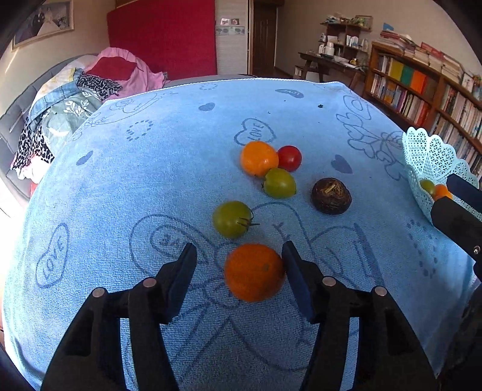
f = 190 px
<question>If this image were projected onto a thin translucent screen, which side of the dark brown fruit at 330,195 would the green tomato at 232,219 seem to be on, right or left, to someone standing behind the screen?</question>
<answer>right</answer>
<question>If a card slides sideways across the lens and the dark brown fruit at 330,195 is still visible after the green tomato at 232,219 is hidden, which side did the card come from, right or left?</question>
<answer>left</answer>
